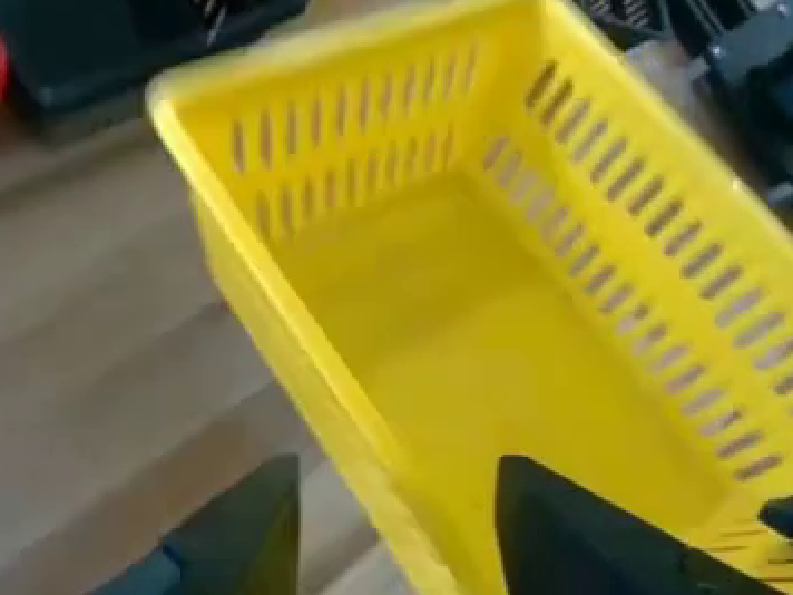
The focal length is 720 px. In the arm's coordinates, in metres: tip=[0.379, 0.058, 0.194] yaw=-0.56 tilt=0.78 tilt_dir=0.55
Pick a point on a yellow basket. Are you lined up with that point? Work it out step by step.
Yellow basket: pixel (515, 284)
Where the gripper would land if lowered straight down: (165, 566)
Gap right in the picture ≈ 0.100 m
Gap up in the picture ≈ 0.096 m
Picture right, in the arm's axes = (cos(yaw), sin(yaw)) = (cos(-0.56), sin(-0.56)) = (0.847, -0.531)
Picture up, in the arm's axes = (-sin(yaw), cos(yaw)) = (0.531, 0.847)
Move = gap right × picture right + gap up × picture up = 0.100 × (0.847, -0.531) + 0.096 × (0.531, 0.847) = (0.136, 0.028) m
Goal = tip + move = (0.379, 0.058) + (0.136, 0.028) = (0.515, 0.086) m
Distance to move = √(0.136² + 0.028²) = 0.139 m
Lined up (within 0.02 m)? 0.139 ≥ 0.02, so no
